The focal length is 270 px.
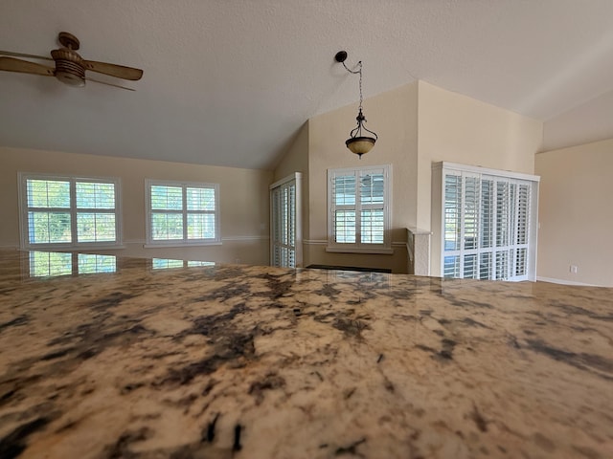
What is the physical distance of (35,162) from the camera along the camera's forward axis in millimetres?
4000

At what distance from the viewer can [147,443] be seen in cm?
25

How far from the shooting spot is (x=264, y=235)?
554 centimetres

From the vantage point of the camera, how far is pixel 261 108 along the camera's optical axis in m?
3.63

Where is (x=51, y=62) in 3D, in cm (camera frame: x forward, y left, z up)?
(258, 247, 162)

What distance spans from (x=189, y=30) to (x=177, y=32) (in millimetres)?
112

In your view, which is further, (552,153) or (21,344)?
(552,153)

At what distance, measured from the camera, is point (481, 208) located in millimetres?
3822

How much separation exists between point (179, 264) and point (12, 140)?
4.55m

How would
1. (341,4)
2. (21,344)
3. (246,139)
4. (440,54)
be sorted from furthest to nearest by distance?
(246,139), (440,54), (341,4), (21,344)

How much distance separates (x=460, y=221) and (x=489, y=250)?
80 cm

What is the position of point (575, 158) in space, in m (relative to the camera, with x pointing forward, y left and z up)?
(4.47, -4.50, 1.20)

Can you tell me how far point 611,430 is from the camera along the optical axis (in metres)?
0.27

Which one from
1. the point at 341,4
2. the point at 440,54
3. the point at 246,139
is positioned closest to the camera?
the point at 341,4

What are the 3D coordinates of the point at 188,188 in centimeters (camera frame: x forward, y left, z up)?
(498, 221, 76)

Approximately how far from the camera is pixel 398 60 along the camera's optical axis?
9.96ft

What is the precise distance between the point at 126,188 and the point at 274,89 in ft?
10.1

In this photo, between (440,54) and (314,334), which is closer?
(314,334)

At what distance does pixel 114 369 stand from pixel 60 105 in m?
4.33

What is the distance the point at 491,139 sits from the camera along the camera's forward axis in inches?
161

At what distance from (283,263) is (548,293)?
4.21 meters

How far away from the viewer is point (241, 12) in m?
2.39

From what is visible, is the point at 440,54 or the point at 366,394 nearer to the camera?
the point at 366,394
